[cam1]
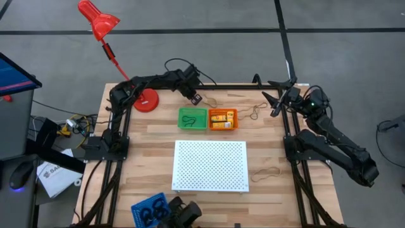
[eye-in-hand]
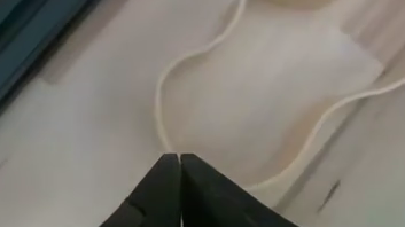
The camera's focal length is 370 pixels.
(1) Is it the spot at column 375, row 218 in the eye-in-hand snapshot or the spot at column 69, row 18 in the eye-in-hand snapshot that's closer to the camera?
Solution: the spot at column 69, row 18 in the eye-in-hand snapshot
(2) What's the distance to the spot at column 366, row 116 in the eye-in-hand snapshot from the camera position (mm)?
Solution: 145 millimeters
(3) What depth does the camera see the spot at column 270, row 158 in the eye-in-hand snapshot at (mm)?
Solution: 137 millimeters
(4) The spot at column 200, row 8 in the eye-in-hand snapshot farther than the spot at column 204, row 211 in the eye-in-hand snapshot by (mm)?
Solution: 56 millimeters
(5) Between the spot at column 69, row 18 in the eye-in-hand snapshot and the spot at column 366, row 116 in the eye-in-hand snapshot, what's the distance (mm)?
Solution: 111 millimeters
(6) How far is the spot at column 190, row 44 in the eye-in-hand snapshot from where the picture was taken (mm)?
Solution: 133 millimeters
